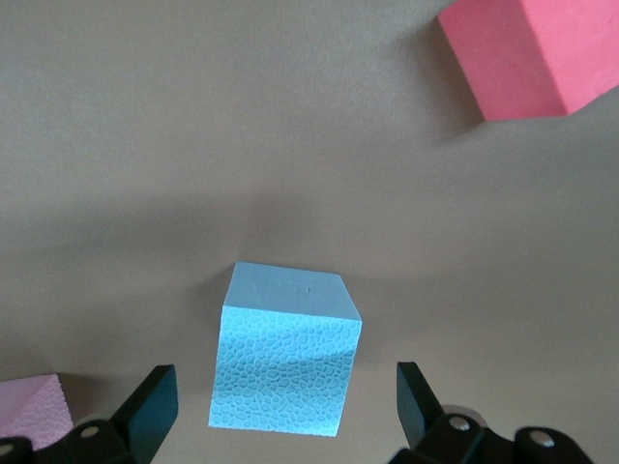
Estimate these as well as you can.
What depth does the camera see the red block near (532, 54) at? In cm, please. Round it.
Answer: About 15 cm.
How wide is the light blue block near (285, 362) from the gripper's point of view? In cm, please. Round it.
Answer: I'd put it at 6 cm.
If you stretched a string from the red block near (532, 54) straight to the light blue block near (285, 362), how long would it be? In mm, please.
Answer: Best guess: 159 mm.
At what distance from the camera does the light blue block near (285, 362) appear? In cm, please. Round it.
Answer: I'd say 16 cm.
